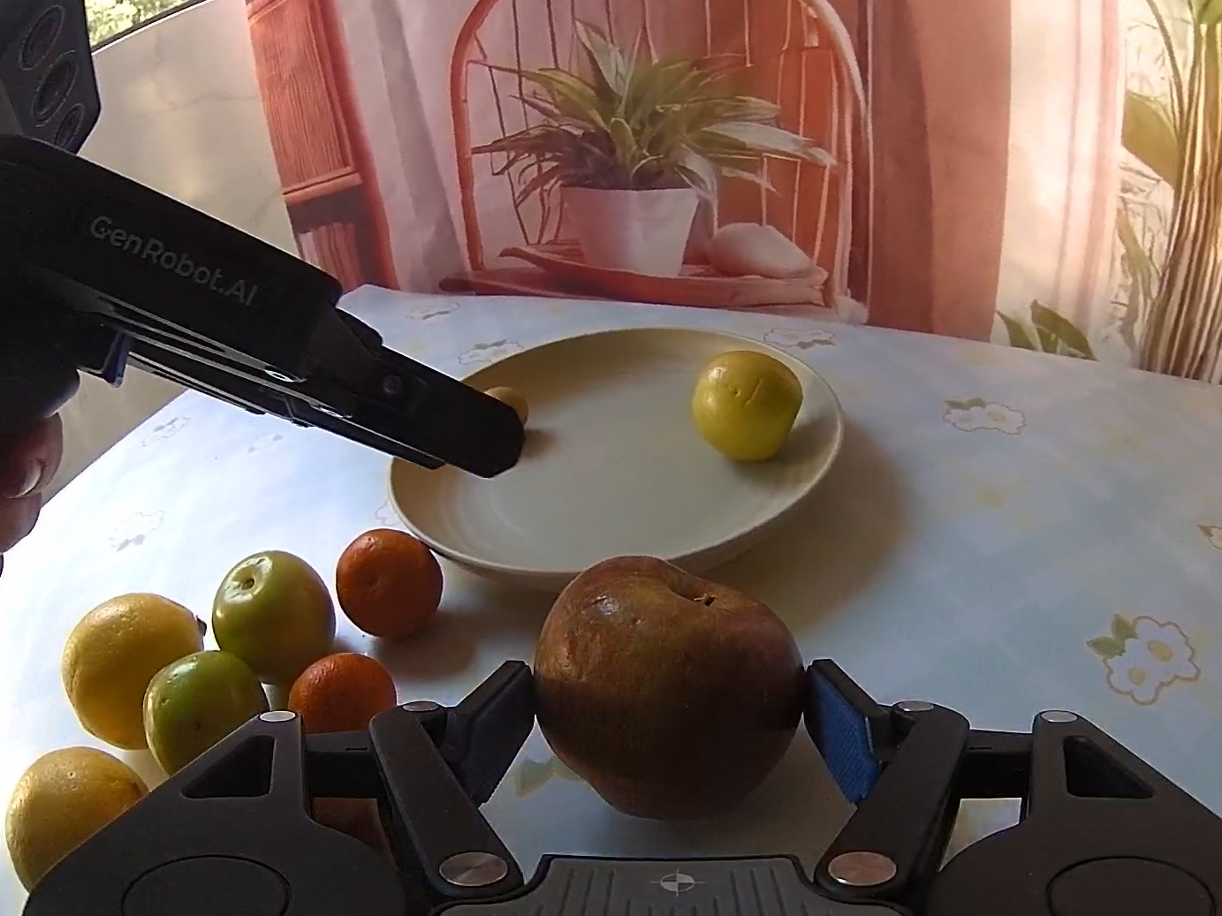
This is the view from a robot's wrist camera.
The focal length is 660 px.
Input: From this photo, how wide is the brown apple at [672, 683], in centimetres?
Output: About 5.4 cm.
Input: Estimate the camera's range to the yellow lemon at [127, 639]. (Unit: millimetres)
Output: About 167 mm.
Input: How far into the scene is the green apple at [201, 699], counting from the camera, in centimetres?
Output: About 14.6 cm.
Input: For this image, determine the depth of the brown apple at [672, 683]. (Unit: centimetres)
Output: About 11.6 cm.
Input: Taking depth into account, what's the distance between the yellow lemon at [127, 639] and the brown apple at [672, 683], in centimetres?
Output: About 19.3 cm.
